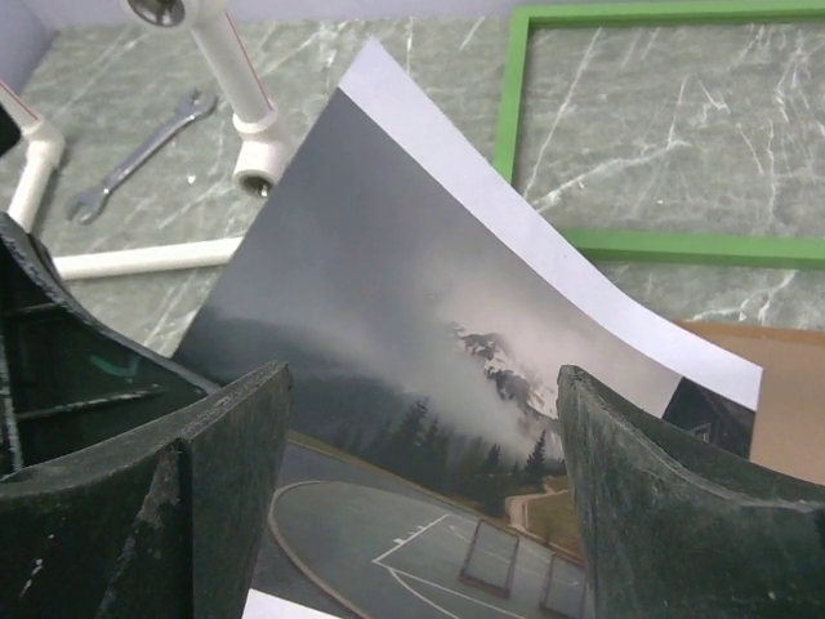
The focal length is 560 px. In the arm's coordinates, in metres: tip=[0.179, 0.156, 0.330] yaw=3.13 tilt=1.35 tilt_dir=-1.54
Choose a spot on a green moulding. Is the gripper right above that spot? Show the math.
Green moulding: pixel (620, 245)
Spot straight below the gripper: (512, 517)
Gap right in the image ≈ 0.109 m
Gap up in the image ≈ 0.227 m
Image right, in the arm's axes = (cos(yaw), sin(yaw)) = (cos(3.13), sin(3.13)) = (-1.000, 0.012)
Image up, in the arm's axes = (-sin(yaw), cos(yaw)) = (-0.012, -1.000)
Move = gap right × image right + gap up × image up = 0.109 × (-1.000, 0.012) + 0.227 × (-0.012, -1.000) = (-0.112, -0.226) m
Goal = tip + move = (0.179, 0.156) + (-0.112, -0.226) = (0.067, -0.070) m
Length of the move = √((-0.112)² + (-0.226)²) = 0.252 m
Lined up (within 0.02 m)? 0.252 ≥ 0.02, so no
